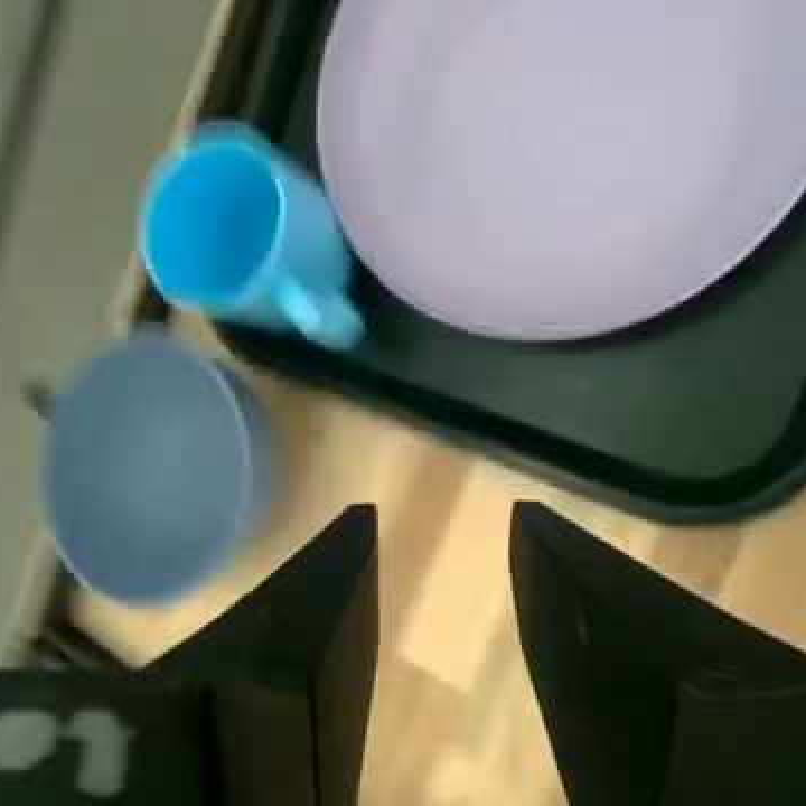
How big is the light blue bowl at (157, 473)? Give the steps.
True span ~ 13.7 cm
Opposite edges: (67, 387), (233, 554)
Apparent span = sqrt((233 - 67)**2 + (554 - 387)**2) = 235 px
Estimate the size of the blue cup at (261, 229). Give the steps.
True span ~ 10.6 cm
Opposite edges: (145, 201), (347, 251)
Apparent span = sqrt((347 - 145)**2 + (251 - 201)**2) = 208 px
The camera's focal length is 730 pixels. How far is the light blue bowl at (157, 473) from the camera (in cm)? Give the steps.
Depth = focal length * true span / apparent span = 730 * 13.7 / 235 = 42.6 cm
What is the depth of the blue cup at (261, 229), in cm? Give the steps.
Depth = focal length * true span / apparent span = 730 * 10.6 / 208 = 37.2 cm
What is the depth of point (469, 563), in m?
0.383
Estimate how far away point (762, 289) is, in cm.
32.8
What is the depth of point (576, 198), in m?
0.360
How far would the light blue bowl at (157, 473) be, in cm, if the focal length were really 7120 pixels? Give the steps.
Depth = focal length * true span / apparent span = 7120 * 13.7 / 235 = 415.1 cm
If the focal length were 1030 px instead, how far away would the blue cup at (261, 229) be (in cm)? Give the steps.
Depth = focal length * true span / apparent span = 1030 * 10.6 / 208 = 52.5 cm
